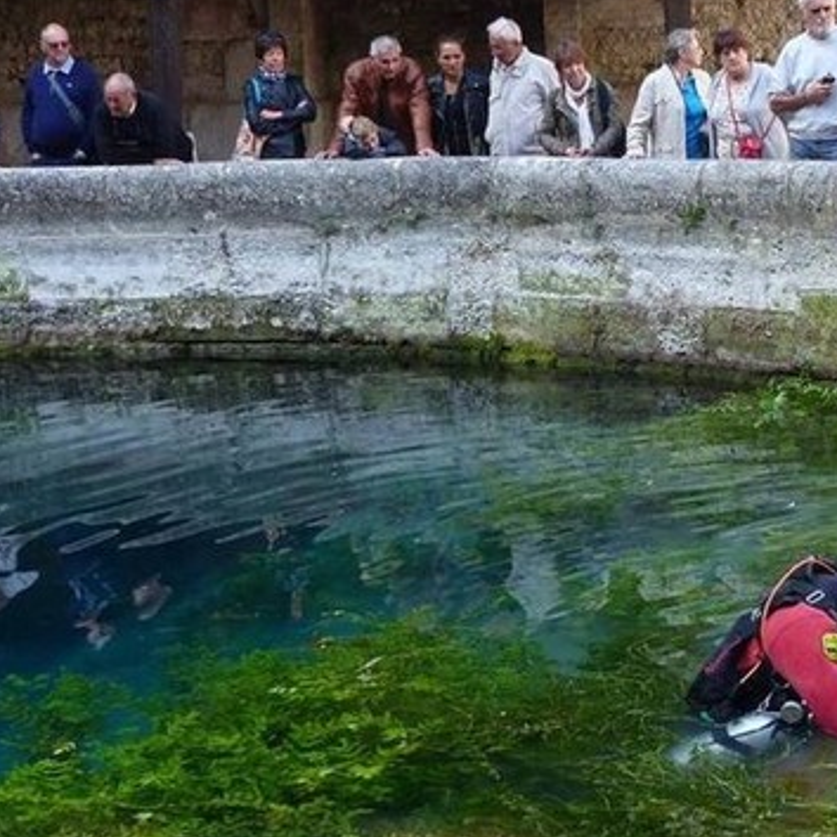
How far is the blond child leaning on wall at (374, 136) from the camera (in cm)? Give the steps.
Edge pixels: (338, 149), (406, 153)
Actual span ≈ 36.3 cm
Apparent span = sqrt((406 - 338)^2 + (153 - 149)^2) = 68 px
Focal length ≈ 2200 px
Distance = focal length * actual span / apparent span = 2200 * 36.3 / 68 = 1174.4 cm
